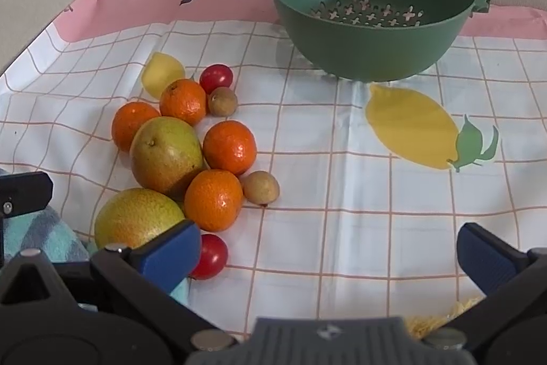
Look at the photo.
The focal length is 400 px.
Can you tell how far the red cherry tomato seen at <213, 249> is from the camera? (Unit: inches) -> 10.2 inches
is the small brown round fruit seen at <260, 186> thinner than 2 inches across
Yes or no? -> yes
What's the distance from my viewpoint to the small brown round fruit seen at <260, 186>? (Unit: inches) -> 11.2 inches
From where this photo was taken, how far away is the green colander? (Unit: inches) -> 17.5 inches
